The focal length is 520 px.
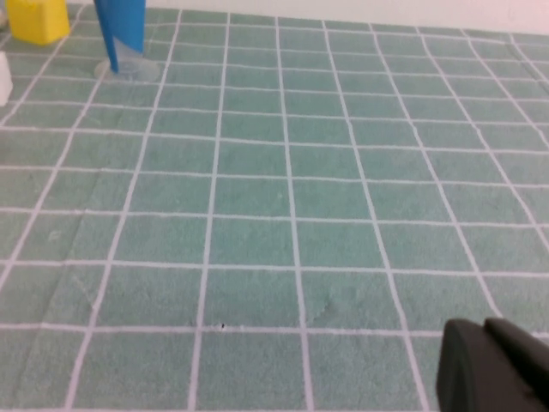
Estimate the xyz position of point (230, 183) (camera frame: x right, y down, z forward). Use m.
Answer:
(-0.024, -0.019, 0.329)

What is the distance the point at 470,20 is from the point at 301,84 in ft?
0.82

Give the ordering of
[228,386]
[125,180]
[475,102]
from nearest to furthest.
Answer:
[228,386], [125,180], [475,102]

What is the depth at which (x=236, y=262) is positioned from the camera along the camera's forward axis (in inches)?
10.87

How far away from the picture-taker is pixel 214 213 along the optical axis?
1.002 ft

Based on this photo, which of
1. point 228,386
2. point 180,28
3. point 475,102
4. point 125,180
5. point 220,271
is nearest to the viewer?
point 228,386

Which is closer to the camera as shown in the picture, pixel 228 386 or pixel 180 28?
pixel 228 386

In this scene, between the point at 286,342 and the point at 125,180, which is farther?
the point at 125,180

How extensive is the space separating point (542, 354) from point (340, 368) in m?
0.15

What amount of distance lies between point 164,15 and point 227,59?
11.6 centimetres

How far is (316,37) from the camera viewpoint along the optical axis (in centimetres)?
52.4

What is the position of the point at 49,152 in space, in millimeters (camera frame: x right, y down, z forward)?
(-142, -39, 340)

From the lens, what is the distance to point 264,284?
26.6 cm

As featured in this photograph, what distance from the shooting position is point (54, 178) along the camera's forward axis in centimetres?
31.9

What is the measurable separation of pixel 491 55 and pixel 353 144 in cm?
24.1

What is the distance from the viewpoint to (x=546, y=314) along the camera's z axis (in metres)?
0.27

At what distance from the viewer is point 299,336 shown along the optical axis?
24.3 cm

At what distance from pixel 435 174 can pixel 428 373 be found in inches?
6.28

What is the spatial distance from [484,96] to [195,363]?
0.35 metres

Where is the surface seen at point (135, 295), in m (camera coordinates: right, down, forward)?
(-0.065, 0.041, 0.254)

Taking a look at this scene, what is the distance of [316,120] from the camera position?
0.40 metres

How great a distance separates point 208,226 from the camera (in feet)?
0.97

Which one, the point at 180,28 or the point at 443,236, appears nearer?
the point at 443,236
